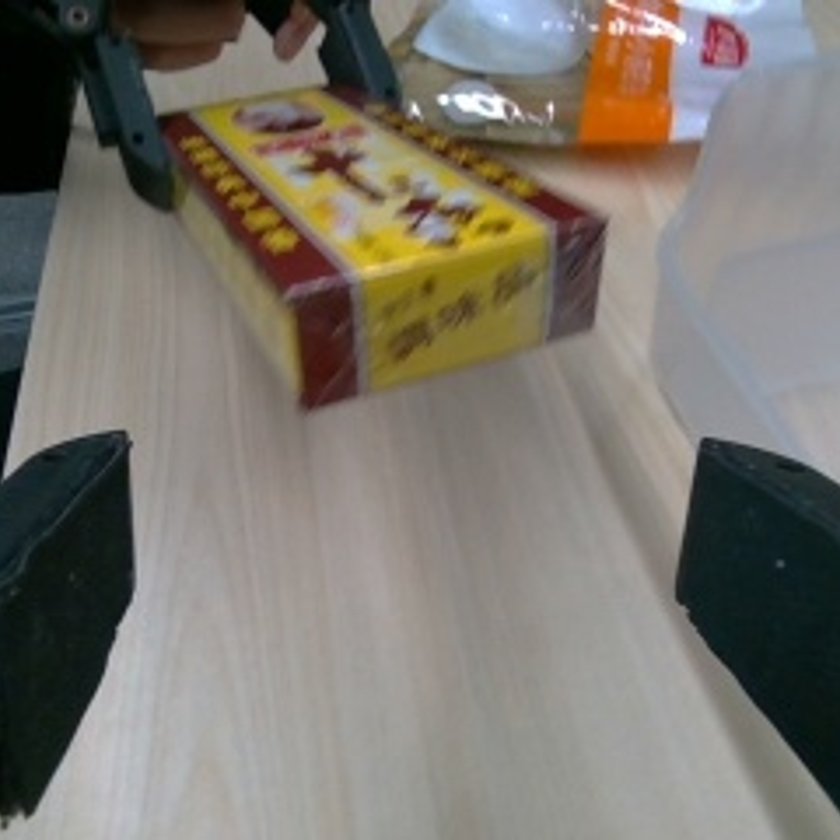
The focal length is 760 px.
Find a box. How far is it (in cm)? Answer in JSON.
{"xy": [407, 264], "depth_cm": 13.4}
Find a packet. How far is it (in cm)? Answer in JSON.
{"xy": [526, 71], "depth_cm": 35.3}
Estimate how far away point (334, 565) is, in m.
0.227
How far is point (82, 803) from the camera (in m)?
0.191
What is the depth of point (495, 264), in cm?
13.9
